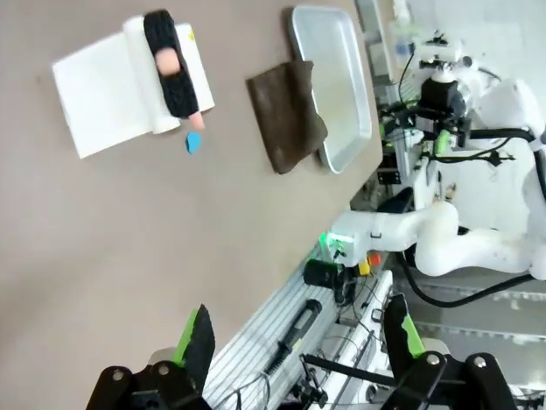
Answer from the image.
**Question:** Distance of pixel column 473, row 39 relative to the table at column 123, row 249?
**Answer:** ~355.3 centimeters

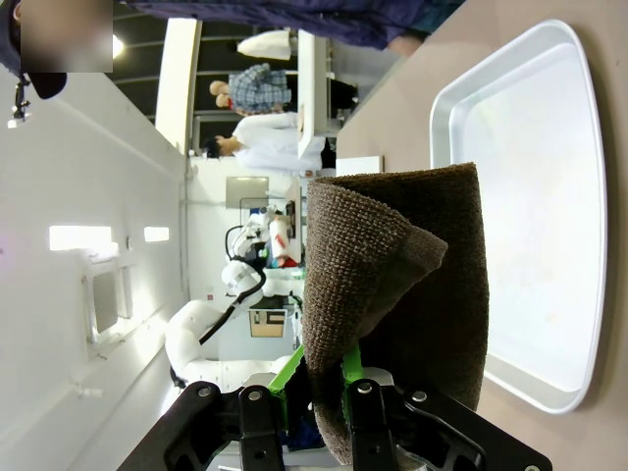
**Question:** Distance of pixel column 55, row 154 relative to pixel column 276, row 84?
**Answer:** ~263.9 centimeters

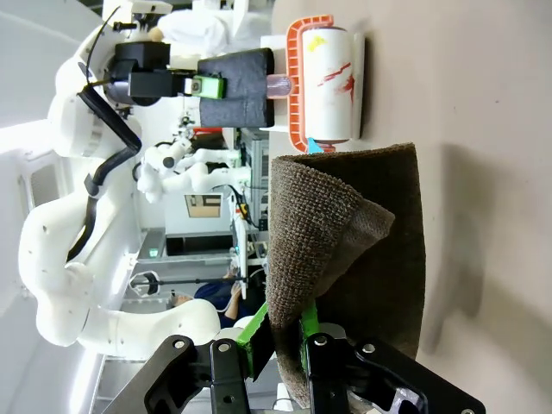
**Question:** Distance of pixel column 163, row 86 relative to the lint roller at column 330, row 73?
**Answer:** ~18.8 centimeters

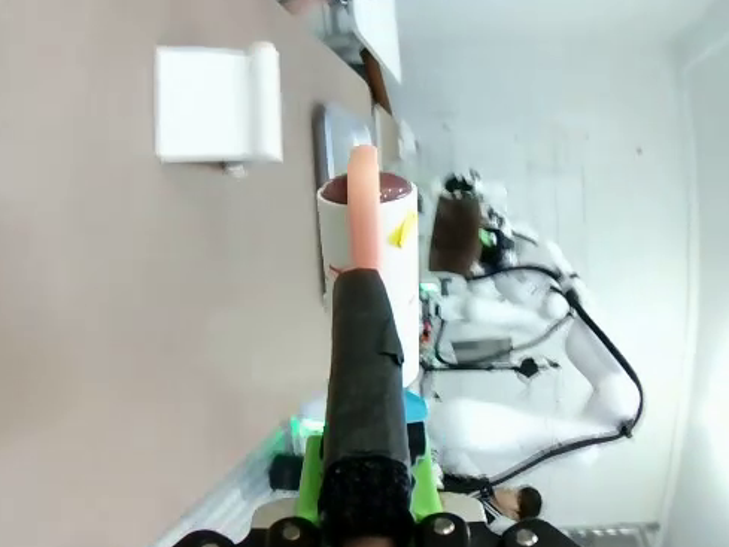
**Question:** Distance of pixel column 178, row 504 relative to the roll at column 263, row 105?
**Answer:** ~37.7 centimeters

